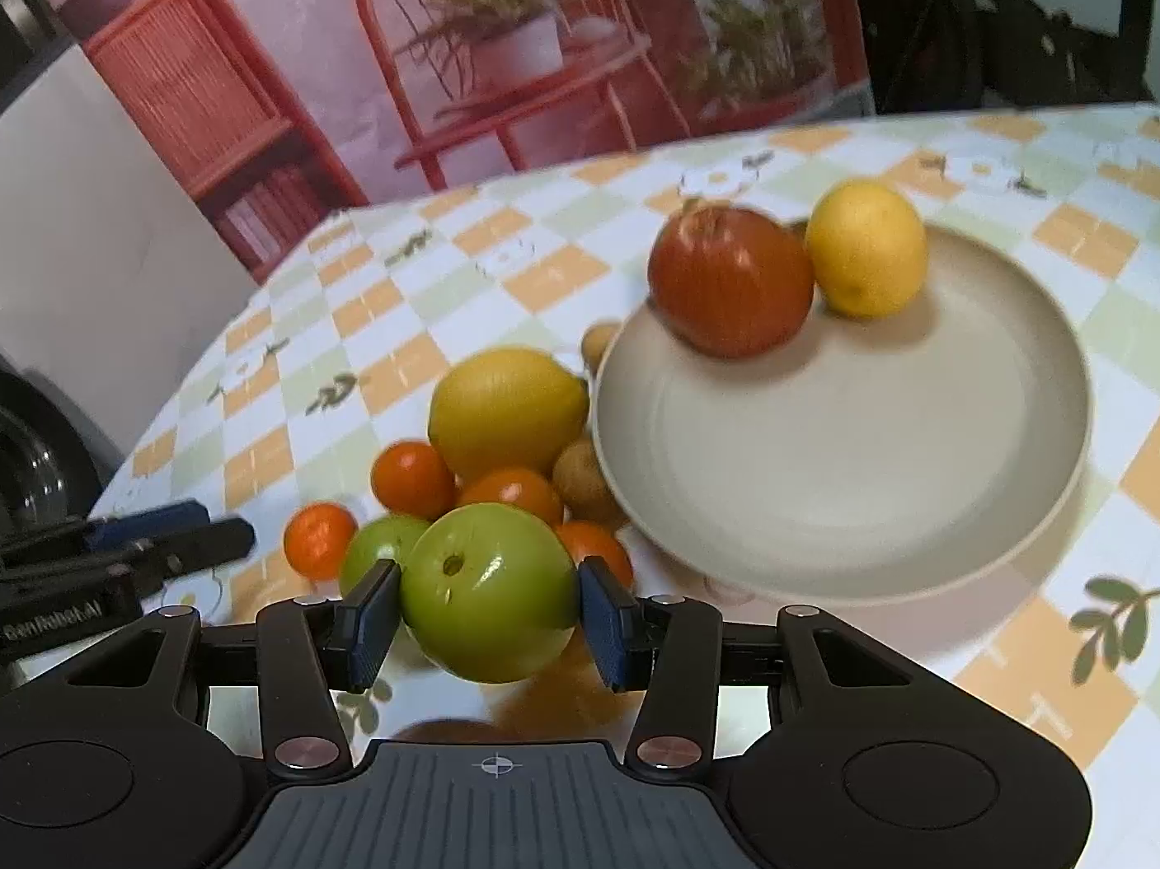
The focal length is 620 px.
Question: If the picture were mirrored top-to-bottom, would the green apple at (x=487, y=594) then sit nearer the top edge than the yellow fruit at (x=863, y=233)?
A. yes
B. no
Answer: A

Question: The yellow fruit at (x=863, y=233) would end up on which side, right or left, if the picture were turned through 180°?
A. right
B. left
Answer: B

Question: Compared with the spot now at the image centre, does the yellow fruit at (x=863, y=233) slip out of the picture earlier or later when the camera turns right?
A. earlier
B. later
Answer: B

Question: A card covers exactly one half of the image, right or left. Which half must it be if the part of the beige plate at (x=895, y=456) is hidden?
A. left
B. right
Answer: B

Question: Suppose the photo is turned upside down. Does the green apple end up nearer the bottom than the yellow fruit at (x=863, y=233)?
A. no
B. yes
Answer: A

